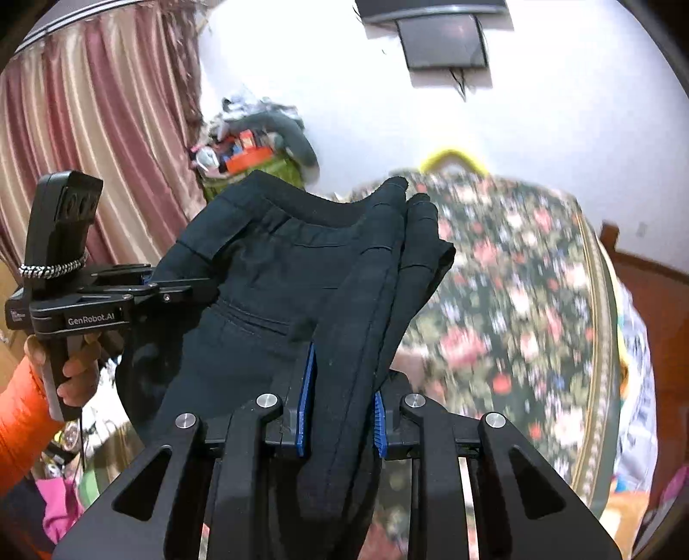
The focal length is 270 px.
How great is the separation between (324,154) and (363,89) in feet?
1.709

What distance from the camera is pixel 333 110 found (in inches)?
52.97

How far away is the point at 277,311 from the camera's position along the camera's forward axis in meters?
0.184

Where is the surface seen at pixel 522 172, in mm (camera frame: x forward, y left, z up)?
(1051, -982, 596)

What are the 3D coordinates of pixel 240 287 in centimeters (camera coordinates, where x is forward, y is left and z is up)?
(19.7, 7.5, -0.1)

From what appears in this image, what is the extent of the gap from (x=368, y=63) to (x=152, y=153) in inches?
55.77

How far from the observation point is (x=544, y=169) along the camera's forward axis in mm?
964

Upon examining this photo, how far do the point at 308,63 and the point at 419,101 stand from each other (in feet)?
2.307

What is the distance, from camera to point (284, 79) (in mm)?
1305

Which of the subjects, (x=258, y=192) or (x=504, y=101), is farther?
(x=504, y=101)

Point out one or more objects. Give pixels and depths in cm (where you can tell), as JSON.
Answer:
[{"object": "pants", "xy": [275, 275], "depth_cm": 20.1}, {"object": "floral bed", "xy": [516, 301], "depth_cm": 33.0}, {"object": "wall screen", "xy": [443, 38]}]

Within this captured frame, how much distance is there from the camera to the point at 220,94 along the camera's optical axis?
5.108 feet

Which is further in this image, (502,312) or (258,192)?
(502,312)

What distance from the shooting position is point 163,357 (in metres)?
0.165

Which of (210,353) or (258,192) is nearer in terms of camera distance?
(210,353)

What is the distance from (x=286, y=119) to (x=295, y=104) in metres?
0.161

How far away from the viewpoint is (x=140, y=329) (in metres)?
0.153

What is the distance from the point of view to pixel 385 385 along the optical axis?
3.52 inches
